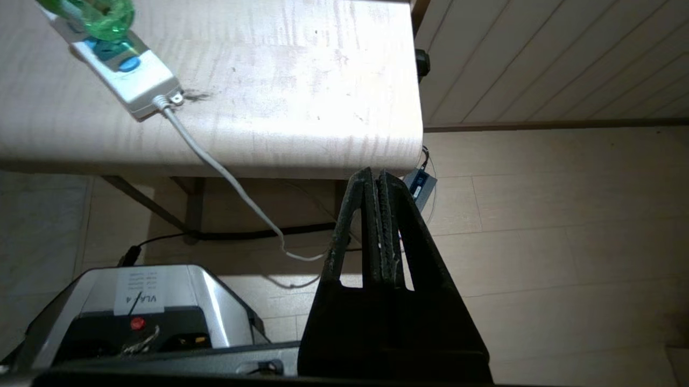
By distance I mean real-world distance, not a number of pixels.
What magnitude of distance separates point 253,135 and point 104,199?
2.967 ft

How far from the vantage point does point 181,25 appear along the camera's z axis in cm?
37.7

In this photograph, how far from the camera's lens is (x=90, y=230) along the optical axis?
0.968 meters

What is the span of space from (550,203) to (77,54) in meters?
1.283

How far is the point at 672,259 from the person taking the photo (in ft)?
3.707

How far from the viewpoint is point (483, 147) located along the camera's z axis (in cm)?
123.0

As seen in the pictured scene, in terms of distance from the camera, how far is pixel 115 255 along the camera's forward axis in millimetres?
957

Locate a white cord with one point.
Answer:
(215, 166)

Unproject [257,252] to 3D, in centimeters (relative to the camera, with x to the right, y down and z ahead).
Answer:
(-25.7, 16.8, 99.6)

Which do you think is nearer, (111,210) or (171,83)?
(171,83)

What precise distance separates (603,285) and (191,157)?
126.0 cm

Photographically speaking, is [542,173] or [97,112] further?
[542,173]

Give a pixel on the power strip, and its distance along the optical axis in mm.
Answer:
(132, 72), 315 mm

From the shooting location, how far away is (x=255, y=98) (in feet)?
1.162

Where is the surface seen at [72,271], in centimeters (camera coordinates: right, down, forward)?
(-75.0, 21.1, 93.2)

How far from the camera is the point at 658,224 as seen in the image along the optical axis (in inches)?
46.10

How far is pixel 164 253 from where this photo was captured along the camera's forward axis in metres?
0.972

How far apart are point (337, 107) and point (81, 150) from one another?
0.843ft
